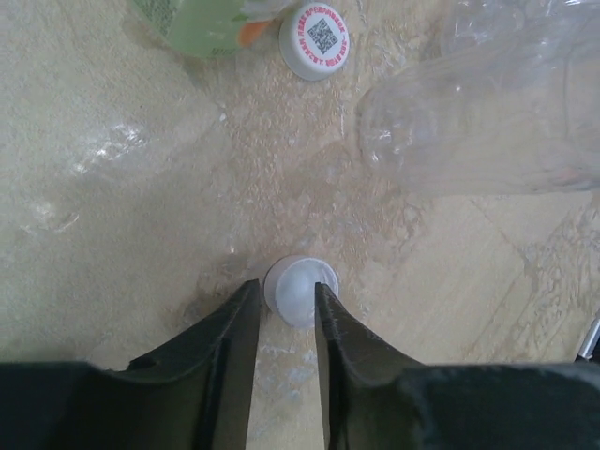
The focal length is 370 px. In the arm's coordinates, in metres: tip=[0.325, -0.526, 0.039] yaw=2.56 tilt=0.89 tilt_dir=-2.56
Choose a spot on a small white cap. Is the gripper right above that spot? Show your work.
Small white cap: at (291, 280)
Going straight down, the gripper lands at: (278, 284)
Error right in the picture ≈ 0.006 m
Error up in the picture ≈ 0.002 m
Picture right, in the arm's axes = (cos(yaw), sin(yaw)) = (cos(2.56), sin(2.56)) = (-0.836, 0.549)
Picture up, in the arm's axes = (-sin(yaw), cos(yaw)) = (-0.549, -0.836)
Move = error right · picture right + error up · picture up = 0.006 · (-0.836, 0.549) + 0.002 · (-0.549, -0.836) = (-0.006, 0.002) m
Goal = tip + move = (0.325, -0.526) + (-0.006, 0.002) = (0.319, -0.524) m
Distance to move = √((-0.006)² + 0.002²) = 0.006 m
Lined up (within 0.02 m)? 0.006 < 0.02, so yes
